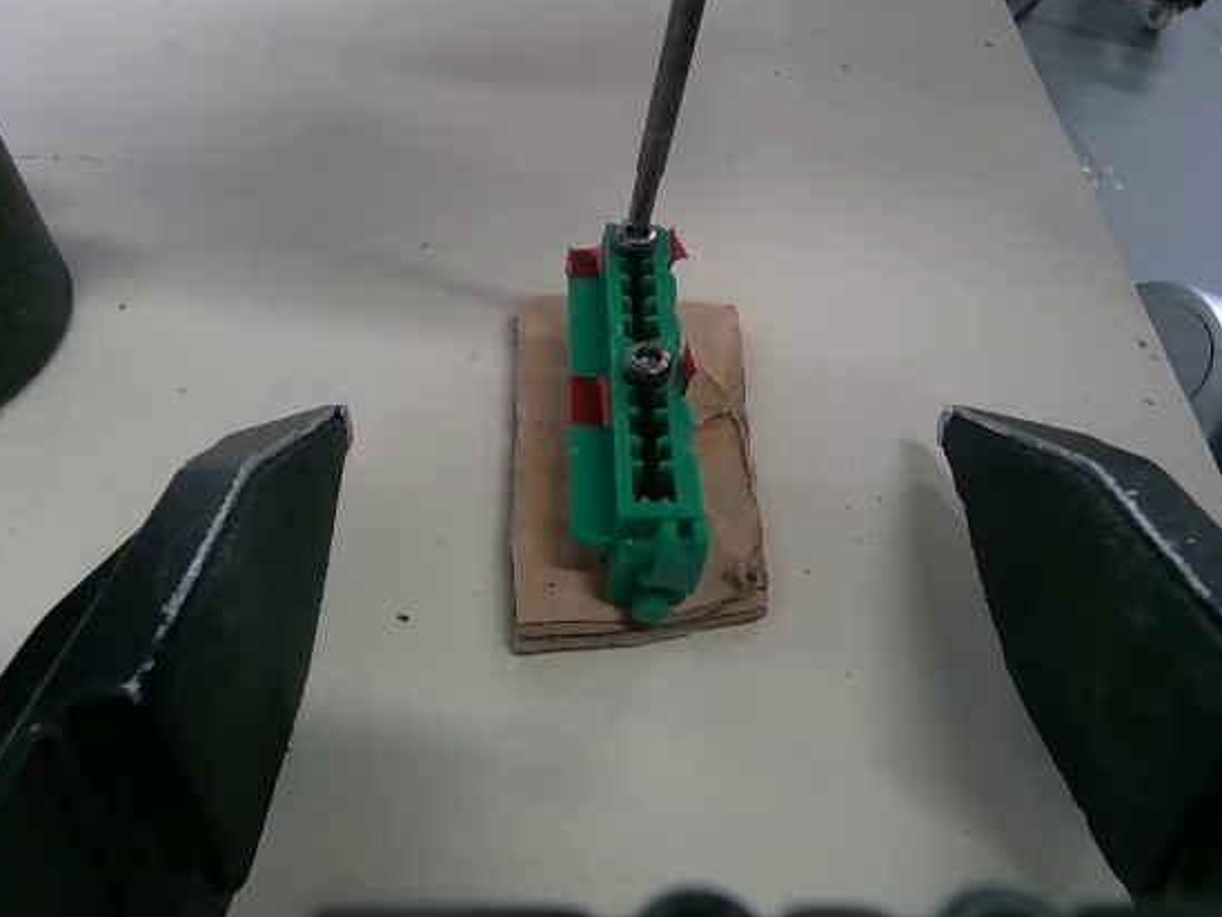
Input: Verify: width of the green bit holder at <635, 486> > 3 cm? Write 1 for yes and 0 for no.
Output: 0
